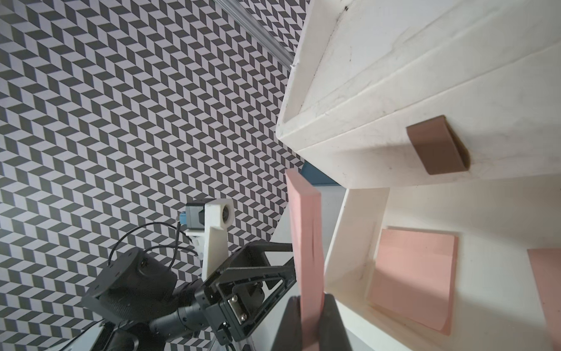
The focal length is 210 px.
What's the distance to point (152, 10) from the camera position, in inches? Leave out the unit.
21.4

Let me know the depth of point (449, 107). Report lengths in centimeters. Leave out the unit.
9.6

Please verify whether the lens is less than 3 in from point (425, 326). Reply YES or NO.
NO

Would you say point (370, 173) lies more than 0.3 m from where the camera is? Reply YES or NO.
NO

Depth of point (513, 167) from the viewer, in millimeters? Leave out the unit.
105

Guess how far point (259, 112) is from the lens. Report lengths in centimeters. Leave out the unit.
68.1

